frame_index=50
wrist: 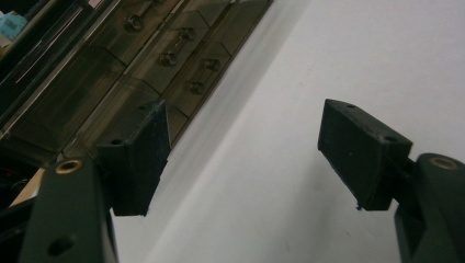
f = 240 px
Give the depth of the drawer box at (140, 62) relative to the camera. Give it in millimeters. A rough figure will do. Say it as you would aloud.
One hundred sixty-eight millimetres

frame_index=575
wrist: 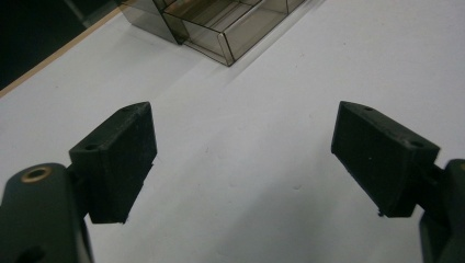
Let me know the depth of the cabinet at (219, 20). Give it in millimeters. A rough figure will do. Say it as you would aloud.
Two hundred forty-nine millimetres

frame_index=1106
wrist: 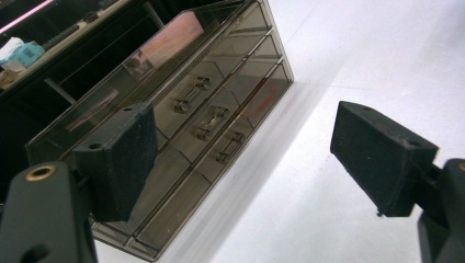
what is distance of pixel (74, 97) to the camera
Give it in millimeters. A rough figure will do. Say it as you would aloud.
One thousand three hundred twenty-three millimetres

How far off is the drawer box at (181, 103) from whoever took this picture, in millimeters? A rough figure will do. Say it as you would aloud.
One hundred seventy-seven millimetres

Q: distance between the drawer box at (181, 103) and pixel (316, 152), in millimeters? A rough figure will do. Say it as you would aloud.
One hundred eighteen millimetres

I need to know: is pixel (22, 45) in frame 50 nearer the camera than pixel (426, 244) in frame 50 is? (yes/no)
No

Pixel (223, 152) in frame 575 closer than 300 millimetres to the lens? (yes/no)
Yes

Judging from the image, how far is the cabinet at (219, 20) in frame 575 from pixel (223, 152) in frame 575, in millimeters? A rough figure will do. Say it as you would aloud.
One hundred sixty-three millimetres

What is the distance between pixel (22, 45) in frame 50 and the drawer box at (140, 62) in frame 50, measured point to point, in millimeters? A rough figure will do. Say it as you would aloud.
One thousand thirty-two millimetres

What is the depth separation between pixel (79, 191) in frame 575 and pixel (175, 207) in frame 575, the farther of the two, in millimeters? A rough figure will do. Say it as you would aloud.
Seventy-two millimetres

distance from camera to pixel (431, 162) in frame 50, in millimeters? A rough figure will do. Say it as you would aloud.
Sixty-six millimetres

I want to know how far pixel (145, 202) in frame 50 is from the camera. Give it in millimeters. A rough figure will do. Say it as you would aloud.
Eighty-four millimetres

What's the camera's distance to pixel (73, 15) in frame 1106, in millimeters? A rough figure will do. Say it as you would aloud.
One thousand three hundred eighty-six millimetres

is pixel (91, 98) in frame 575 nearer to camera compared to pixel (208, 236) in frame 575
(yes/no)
No

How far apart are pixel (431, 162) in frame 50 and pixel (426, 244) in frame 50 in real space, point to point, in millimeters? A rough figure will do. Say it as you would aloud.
Twenty-three millimetres

